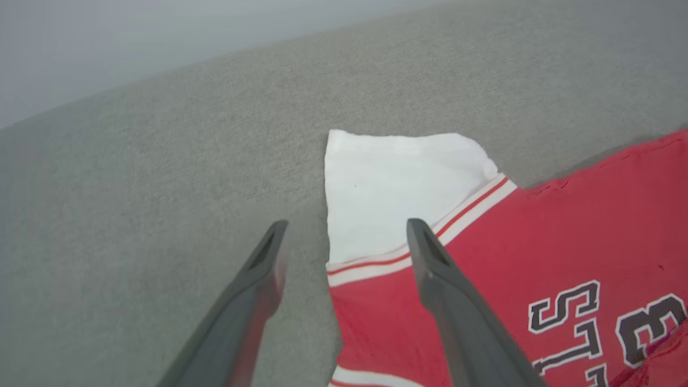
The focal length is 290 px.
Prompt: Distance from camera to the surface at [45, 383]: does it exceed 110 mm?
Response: Yes

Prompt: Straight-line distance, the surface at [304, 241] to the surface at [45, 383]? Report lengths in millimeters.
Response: Around 223 mm

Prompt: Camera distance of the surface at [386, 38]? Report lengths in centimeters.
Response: Around 33.8 cm

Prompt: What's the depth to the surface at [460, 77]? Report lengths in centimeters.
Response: Around 30.4 cm

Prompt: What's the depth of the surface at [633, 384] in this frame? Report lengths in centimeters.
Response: Around 20.2 cm

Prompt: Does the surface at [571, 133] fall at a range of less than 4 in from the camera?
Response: No

